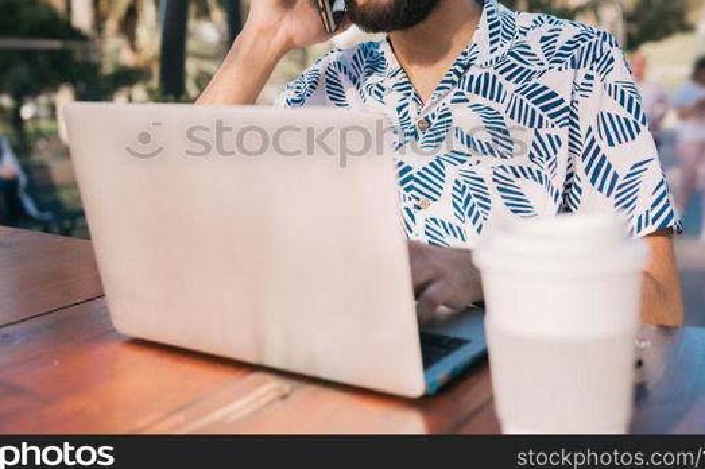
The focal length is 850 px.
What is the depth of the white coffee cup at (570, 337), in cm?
72.3
